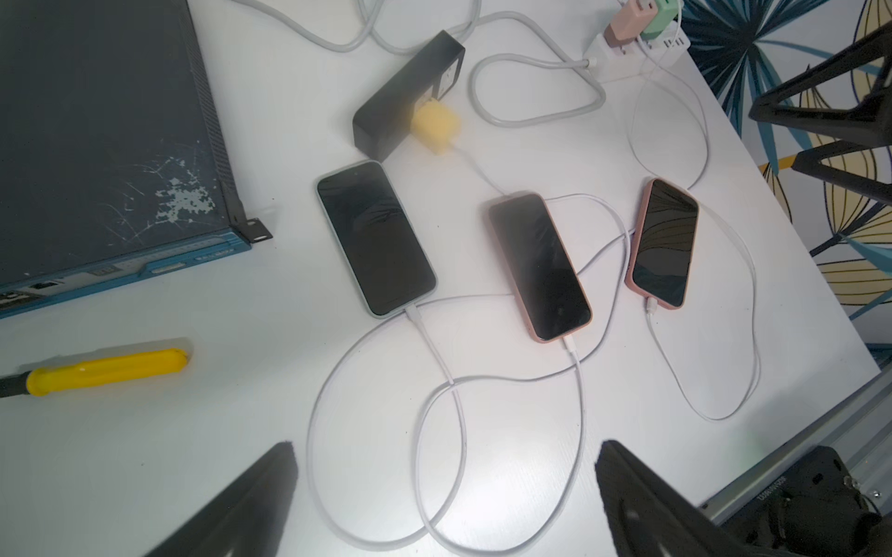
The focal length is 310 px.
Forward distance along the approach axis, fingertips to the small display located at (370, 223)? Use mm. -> 239 millimeters
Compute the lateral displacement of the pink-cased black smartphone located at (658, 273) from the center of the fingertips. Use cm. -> 25 centimeters to the right
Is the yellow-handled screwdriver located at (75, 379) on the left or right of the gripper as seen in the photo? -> Left
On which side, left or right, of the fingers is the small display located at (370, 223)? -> Left
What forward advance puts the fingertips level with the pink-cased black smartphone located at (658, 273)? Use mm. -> 266 millimeters
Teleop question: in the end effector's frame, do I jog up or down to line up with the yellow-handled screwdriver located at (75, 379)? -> Down
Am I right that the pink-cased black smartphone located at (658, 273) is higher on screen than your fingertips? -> Yes
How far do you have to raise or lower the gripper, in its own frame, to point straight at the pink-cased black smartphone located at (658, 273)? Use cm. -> 7 centimeters down
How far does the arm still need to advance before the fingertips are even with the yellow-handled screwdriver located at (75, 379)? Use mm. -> 110 millimeters
